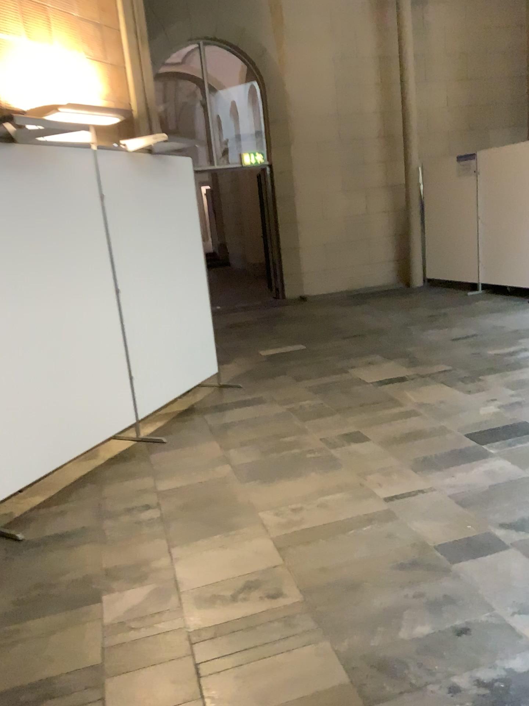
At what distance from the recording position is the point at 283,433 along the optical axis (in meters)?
3.90

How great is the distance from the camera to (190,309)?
4.76 m

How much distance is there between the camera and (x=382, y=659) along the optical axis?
1906mm

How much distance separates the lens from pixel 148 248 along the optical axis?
166 inches

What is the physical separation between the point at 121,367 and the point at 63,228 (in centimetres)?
98

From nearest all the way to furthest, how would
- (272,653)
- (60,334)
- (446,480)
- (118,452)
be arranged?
(272,653) → (446,480) → (60,334) → (118,452)

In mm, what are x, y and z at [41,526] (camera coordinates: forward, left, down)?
(3002, 1149, 900)

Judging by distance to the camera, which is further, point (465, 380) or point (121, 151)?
point (465, 380)

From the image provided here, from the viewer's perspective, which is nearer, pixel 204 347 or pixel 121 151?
pixel 121 151

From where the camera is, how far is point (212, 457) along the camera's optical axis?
11.9ft

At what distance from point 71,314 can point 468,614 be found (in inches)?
103

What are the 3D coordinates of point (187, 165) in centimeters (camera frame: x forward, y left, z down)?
(468, 63, -148)

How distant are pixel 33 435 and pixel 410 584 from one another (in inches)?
83.7

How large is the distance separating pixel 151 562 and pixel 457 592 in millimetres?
1284

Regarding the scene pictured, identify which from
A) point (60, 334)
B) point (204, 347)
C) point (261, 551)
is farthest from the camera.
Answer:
point (204, 347)

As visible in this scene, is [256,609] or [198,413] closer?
[256,609]

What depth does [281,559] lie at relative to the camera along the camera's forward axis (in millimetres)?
2508

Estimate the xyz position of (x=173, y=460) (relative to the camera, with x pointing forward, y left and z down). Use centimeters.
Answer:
(366, 57, 68)

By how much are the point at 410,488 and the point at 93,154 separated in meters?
2.74

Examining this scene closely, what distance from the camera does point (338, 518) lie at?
2775 mm

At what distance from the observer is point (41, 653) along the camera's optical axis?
2.11 metres

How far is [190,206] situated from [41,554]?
293 centimetres

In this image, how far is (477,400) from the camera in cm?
416
